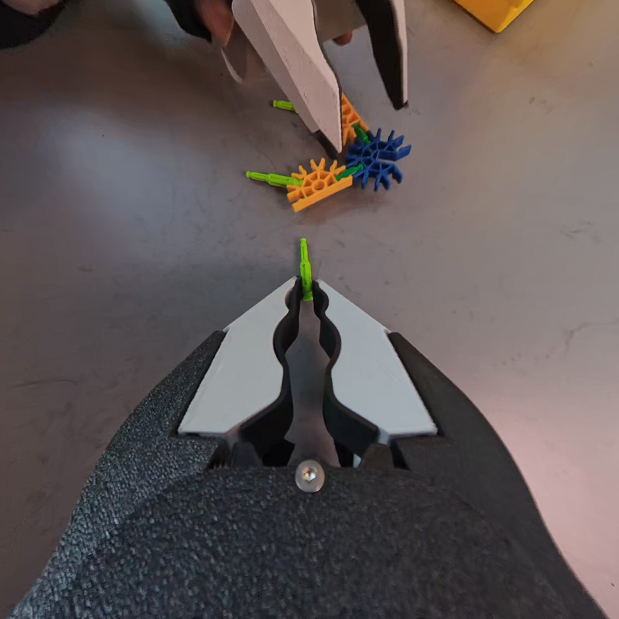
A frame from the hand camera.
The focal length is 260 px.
The spot at (506, 370) is at a depth of 14.8 centimetres.
The front-to-back separation from the spot at (239, 21) back to the separate lime rod at (304, 268) is 5.3 centimetres.
The distance from the camera to the spot at (166, 175) comes out to 16.3 centimetres.
The spot at (467, 240) and the separate lime rod at (304, 268) sit about 10.1 centimetres from each other.
The distance from the camera to the spot at (184, 395) comes out to 7.2 centimetres.
The straight-line distance between the spot at (307, 311) and the spot at (37, 553) is 19.3 centimetres.
Seen from the camera, the spot at (37, 553) lies at a depth of 13.7 centimetres.
A string stretched from the spot at (506, 370) to the spot at (184, 395) would measure 16.6 centimetres.
